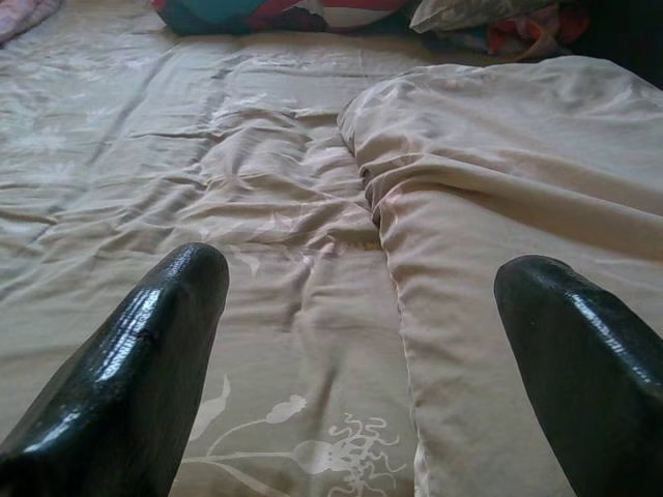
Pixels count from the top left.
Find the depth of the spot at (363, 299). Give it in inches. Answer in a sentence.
It's about 14.8 inches away.
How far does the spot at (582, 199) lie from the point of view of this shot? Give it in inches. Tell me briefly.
11.6 inches or so.
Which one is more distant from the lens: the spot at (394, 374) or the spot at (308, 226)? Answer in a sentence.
The spot at (308, 226) sits farther back.
